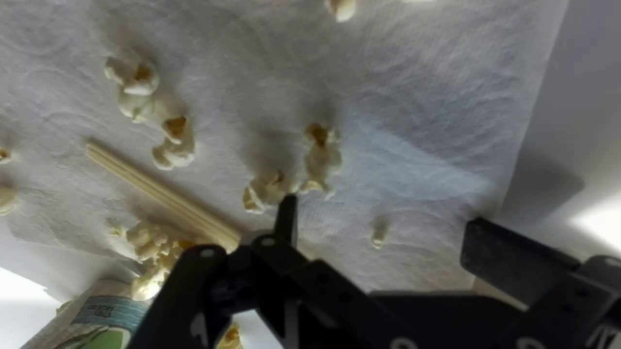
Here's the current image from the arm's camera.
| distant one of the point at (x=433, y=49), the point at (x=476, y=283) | The point at (x=476, y=283). |
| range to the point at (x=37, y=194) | 8.0 inches. |
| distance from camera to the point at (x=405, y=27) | 4.2 inches. |
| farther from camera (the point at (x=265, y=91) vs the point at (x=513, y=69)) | The point at (x=265, y=91). |
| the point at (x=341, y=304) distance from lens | 3.3 inches. |
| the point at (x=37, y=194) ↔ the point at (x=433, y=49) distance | 8.8 inches. |
